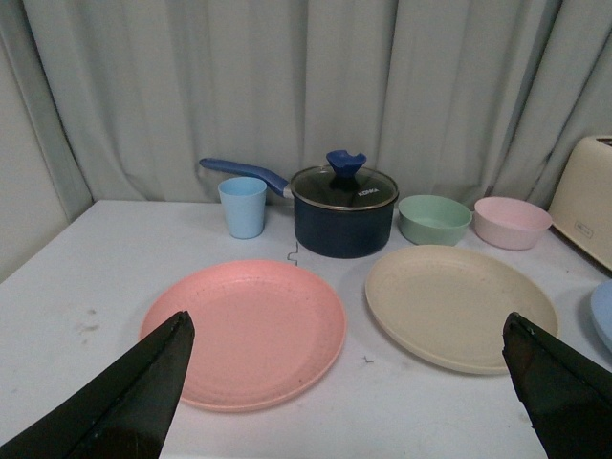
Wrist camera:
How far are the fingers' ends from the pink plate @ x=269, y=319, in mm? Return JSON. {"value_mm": 377}
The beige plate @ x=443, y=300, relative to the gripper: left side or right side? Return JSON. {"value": "right"}
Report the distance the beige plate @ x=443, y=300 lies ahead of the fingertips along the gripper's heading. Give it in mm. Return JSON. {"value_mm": 307}
